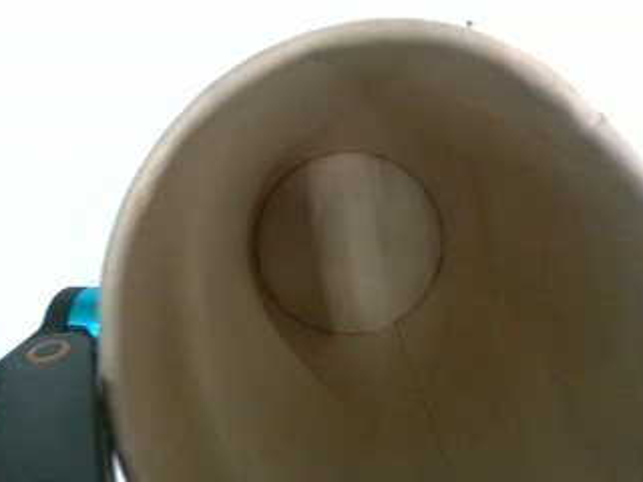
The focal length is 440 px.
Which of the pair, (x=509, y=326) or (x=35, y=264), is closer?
(x=509, y=326)

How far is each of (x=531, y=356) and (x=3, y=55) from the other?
150mm

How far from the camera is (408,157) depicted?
0.097 metres

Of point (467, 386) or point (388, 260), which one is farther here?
point (388, 260)

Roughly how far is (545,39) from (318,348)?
10.2 centimetres

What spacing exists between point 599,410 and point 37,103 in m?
0.147

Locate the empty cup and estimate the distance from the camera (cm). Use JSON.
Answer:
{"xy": [350, 242], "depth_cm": 12.5}

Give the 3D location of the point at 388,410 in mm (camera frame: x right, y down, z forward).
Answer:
(14, 35, 90)

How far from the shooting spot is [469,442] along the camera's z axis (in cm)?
7.7

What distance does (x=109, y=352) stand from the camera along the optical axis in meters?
0.049

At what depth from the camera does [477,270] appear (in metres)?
0.093

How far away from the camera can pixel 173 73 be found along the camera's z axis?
4.71 inches

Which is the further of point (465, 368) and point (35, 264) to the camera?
point (35, 264)

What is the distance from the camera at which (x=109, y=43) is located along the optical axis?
0.118m

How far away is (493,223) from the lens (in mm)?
81

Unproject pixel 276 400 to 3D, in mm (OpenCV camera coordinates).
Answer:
(-9, 30, 81)

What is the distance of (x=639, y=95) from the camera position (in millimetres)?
123
